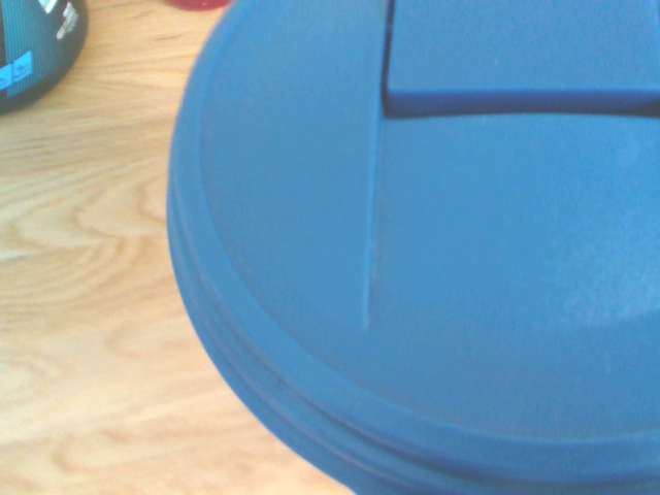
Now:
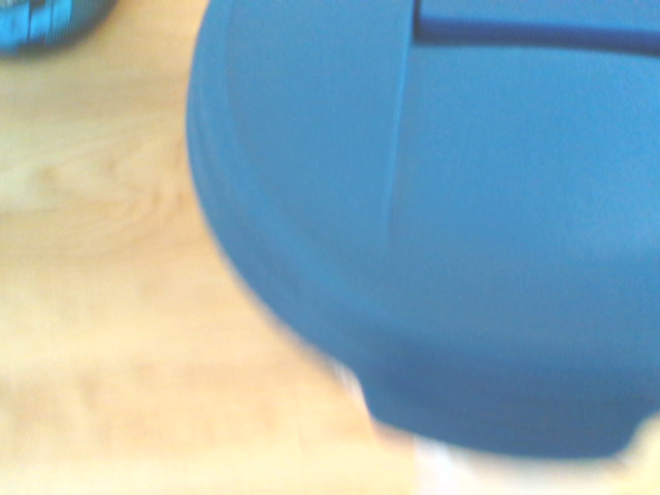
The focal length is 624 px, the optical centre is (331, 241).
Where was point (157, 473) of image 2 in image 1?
out of view
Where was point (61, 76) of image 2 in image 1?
[23, 129]
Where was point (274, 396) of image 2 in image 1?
[245, 432]
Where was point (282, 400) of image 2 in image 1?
[252, 436]
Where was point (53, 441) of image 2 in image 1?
[18, 494]
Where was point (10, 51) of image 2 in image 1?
out of view
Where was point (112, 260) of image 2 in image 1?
[76, 305]
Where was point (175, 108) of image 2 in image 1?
[137, 154]
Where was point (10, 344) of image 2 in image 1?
out of view
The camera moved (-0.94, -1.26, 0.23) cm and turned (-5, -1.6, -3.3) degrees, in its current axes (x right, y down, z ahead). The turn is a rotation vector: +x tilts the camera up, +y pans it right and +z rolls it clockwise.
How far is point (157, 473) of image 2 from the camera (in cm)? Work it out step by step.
Match in image 1: out of view, so can't triangulate
Depth by eye ≈ 28.9 cm
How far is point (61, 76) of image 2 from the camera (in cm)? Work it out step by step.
Match in image 1: (23, 129)
Lens distortion: small
With the camera's turn undone = (23, 129) rotated by (5, 1.6, 3.3) degrees = (47, 56)
Parallax in y = 56 - 76 = -20 px
Pixels from centre = 56 - 241 = -185 px
Depth = (focal length × move down - pixels from centre × move ahead) / parallax = (624 × (-1.26) - (-185) × 0.23) / (-20) = (-786.24 - (-42.55)) / (-20) = -743.69 / (-20) = 37.2 cm
